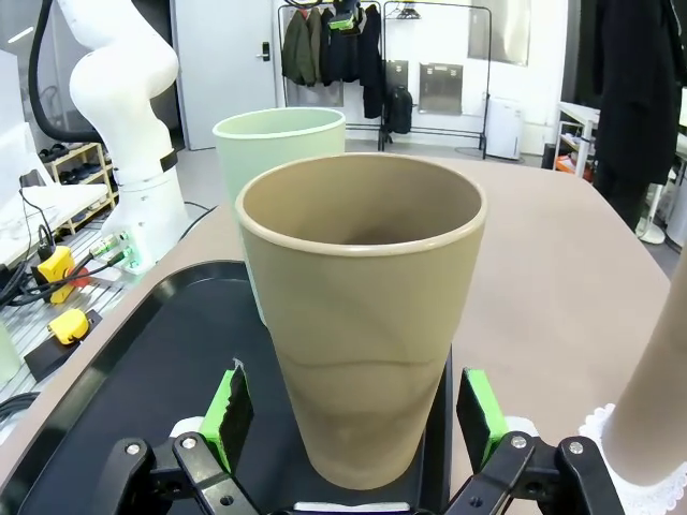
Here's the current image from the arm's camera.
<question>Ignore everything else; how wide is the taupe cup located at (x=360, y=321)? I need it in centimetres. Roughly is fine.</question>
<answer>Maybe 7 cm.</answer>
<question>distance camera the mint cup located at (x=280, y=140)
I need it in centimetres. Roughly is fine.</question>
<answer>The mint cup located at (x=280, y=140) sits about 20 cm away.</answer>
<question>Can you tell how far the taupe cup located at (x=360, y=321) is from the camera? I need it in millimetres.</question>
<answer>Looks like 108 mm.</answer>
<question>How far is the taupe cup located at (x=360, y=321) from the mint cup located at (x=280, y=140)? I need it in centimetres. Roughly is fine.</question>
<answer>Straight line: 13 cm.</answer>
